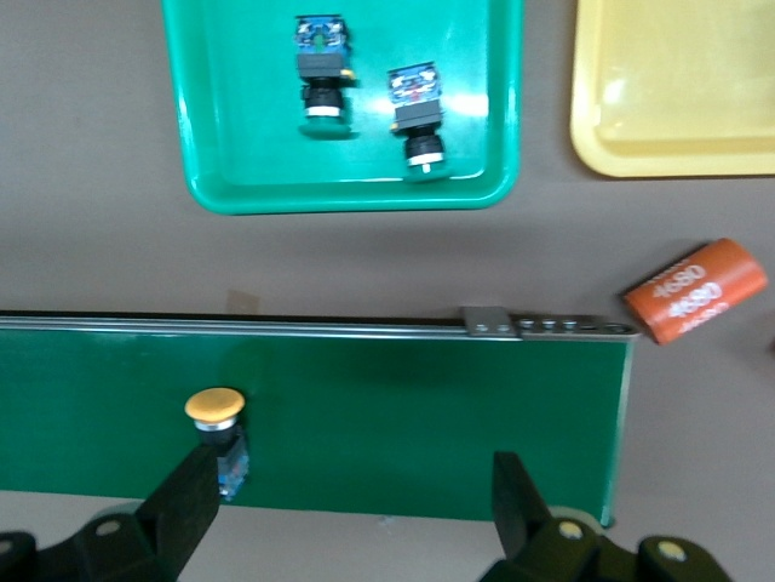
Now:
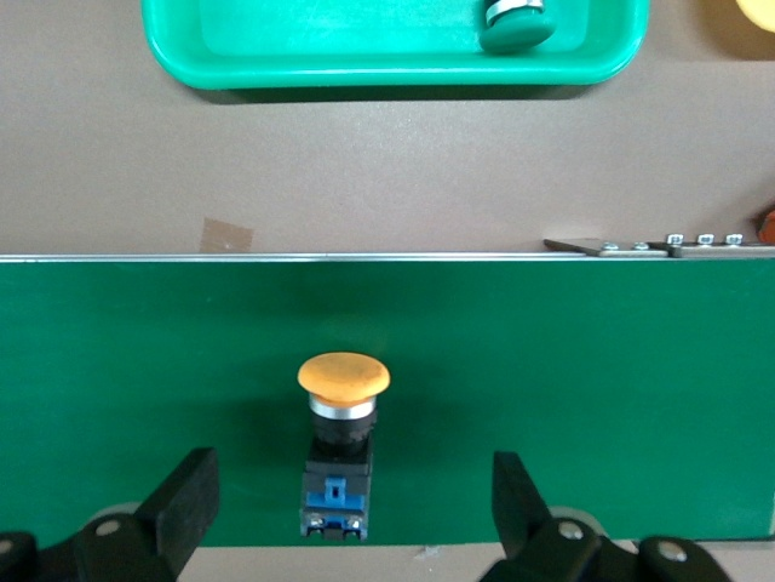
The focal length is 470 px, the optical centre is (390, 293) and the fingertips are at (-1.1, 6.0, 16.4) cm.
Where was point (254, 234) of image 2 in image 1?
[261, 300]
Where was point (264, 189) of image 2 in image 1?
[267, 272]
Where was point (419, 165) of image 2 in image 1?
[370, 257]
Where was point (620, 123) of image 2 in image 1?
[513, 226]
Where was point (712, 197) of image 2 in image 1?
[587, 278]
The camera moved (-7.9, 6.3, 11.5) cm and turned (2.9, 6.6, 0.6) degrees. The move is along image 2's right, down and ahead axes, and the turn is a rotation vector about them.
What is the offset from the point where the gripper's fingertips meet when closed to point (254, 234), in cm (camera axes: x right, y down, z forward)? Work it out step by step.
Match in image 1: (261, 300)
Lens distortion: small
With the camera's turn undone = (261, 300) rotated by (-2.9, -6.6, -0.6) degrees = (200, 326)
Shift in y = 326 - 234 = 92 px
Pixels from centre = 326 - 293 = 33 px
Depth = (focal length * move down - pixels from centre * move ahead) / shift = (470 * 6.3 - 33 * 11.5) / 92 = (2961 - 379.5) / 92 = 2581.5 / 92 = 28.1 cm
Right of the camera = (x - centre x) * depth / focal length = (254 - 390) * 28.1 / 470 = -8.1 cm
Down from the camera = (y - centre y) * depth / focal length = (234 - 293) * 28.1 / 470 = -3.5 cm
Offset = (right, down, depth) - fingertips = (-8.1, -3.5, 28.1) - (-1.1, 6.0, 16.4) = (-7.0, -9.5, 11.7) cm
Between the fingers? no
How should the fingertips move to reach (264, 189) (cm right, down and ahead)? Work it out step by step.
Match in image 1: (267, 272)
Lens distortion: small
With the camera's turn undone = (267, 272) rotated by (-2.9, -6.6, -0.6) degrees = (207, 297)
Shift in y = 297 - 189 = 108 px
Pixels from centre = 297 - 293 = 4 px
Depth = (focal length * move down - pixels from centre * move ahead) / shift = (470 * 6.3 - 4 * 11.5) / 108 = (2961 - 46) / 108 = 2915 / 108 = 27.0 cm
Right of the camera = (x - centre x) * depth / focal length = (264 - 390) * 27.0 / 470 = -7.2 cm
Down from the camera = (y - centre y) * depth / focal length = (189 - 293) * 27.0 / 470 = -6.0 cm
Offset = (right, down, depth) - fingertips = (-7.2, -6.0, 27.0) - (-1.1, 6.0, 16.4) = (-6.1, -12.0, 10.6) cm
Between the fingers? no
